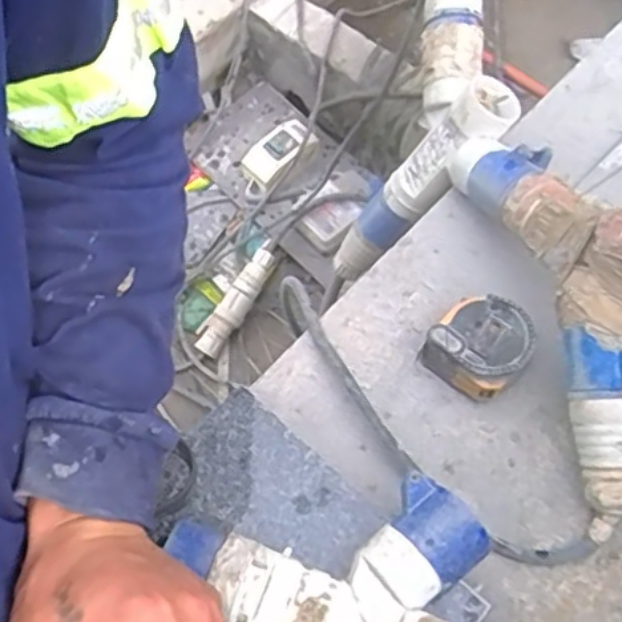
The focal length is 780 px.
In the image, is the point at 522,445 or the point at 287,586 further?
the point at 522,445

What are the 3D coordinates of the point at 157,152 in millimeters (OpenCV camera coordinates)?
(-75, -77, 371)

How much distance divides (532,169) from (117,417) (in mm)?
392

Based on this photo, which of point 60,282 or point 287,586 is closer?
point 60,282

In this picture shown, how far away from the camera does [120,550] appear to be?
0.329 m

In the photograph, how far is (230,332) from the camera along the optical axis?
1.355 metres

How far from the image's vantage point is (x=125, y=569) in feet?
1.037

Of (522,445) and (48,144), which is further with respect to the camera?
(522,445)

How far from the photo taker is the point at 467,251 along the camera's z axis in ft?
2.109

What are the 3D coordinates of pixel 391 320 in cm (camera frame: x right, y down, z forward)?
(6.2, 0.8, 61.8)

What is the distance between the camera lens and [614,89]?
0.714m

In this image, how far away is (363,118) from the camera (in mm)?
1428

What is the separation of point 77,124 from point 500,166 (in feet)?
1.199

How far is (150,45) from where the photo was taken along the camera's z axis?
0.351 meters

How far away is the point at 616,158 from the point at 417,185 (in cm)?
16.6

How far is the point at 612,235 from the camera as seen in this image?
1.671ft

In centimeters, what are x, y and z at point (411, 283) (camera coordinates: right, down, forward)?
(7.9, -2.2, 63.0)

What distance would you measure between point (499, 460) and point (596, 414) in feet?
0.258

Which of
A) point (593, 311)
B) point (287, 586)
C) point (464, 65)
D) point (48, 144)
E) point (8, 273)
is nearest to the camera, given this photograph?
point (8, 273)

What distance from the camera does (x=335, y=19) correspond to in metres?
1.437

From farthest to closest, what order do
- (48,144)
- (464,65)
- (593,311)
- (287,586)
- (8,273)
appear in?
(464,65) → (593,311) → (287,586) → (48,144) → (8,273)

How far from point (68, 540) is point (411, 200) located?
474 millimetres

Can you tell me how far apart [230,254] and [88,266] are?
109.3 cm
